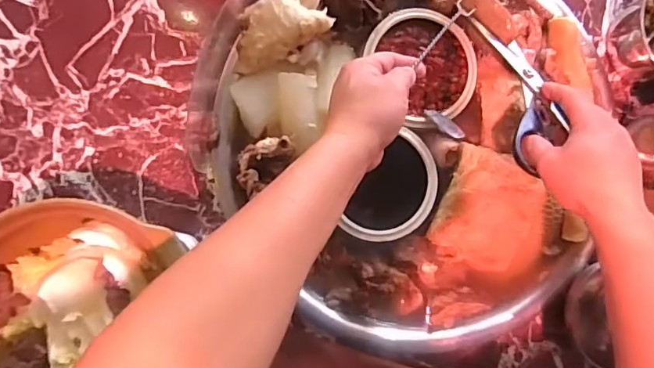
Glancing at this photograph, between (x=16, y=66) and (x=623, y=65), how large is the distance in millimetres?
649

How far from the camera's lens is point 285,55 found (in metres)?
0.516

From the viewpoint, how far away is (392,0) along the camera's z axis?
1.826 ft

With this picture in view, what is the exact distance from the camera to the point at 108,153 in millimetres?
539

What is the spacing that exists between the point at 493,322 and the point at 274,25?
384 millimetres

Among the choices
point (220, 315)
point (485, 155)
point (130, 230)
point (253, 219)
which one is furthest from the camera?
point (485, 155)

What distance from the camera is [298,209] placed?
1.242 feet

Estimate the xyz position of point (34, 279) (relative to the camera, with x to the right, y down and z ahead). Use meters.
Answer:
(-0.241, 0.078, 0.463)

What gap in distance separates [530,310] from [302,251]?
31.5 centimetres

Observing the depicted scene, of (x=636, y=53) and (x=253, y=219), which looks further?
(x=636, y=53)

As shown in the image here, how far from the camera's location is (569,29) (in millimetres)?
541

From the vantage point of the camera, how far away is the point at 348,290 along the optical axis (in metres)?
0.539

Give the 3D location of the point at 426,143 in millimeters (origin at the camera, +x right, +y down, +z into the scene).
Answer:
(110, -44, 551)

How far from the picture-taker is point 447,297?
0.551 meters

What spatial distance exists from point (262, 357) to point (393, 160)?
27.8 cm

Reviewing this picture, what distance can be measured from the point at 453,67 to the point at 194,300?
0.370 meters

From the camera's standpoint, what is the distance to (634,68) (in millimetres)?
563

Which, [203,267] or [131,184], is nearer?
[203,267]

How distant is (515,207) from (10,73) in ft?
1.710

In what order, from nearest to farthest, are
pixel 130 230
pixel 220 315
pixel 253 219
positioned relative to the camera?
pixel 220 315
pixel 253 219
pixel 130 230

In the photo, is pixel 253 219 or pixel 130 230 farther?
pixel 130 230

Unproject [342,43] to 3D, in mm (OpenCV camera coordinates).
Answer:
(18, -151, 552)

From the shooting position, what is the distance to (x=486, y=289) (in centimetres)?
56.0
